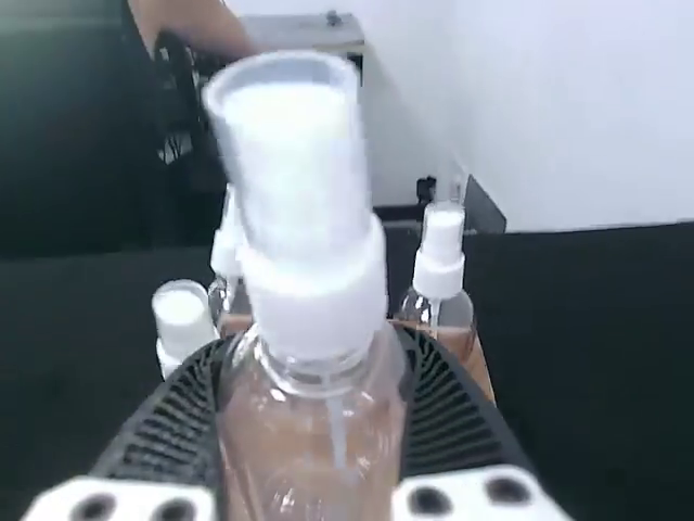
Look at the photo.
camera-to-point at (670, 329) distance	33.0 cm
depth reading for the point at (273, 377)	9.4 cm
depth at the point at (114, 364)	31.8 cm
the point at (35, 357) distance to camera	32.4 cm
